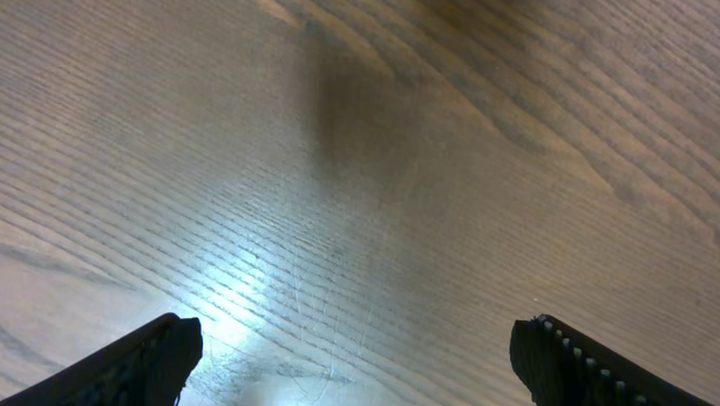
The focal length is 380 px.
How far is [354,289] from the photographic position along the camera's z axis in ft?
0.777

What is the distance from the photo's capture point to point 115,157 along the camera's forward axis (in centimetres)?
21.5

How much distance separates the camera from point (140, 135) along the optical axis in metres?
0.215

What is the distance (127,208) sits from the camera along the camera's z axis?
0.219 metres

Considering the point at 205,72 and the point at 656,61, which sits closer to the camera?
the point at 205,72

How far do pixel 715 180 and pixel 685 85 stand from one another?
6.7 centimetres

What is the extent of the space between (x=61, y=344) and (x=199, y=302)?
8.6 cm

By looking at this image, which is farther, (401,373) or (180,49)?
(401,373)

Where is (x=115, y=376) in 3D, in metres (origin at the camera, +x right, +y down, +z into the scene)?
(-0.044, 0.031, 0.067)

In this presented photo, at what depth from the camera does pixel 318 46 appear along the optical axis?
21.7cm

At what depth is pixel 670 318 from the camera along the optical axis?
0.849ft

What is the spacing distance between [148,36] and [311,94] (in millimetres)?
95

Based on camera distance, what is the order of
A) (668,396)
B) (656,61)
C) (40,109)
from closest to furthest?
(668,396), (40,109), (656,61)

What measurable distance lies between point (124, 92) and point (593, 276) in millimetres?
309

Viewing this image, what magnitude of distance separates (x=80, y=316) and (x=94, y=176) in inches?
3.32

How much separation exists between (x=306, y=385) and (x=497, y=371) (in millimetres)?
126

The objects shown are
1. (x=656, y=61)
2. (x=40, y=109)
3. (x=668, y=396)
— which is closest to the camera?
(x=668, y=396)

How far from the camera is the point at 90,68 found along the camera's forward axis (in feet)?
0.684

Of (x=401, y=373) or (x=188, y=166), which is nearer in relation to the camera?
(x=188, y=166)

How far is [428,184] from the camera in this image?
0.764ft

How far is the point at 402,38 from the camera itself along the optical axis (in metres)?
0.221

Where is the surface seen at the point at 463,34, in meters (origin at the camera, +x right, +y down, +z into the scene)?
(0.061, -0.099, 0.224)

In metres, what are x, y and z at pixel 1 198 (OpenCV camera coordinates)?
(-0.202, -0.002, 0.213)
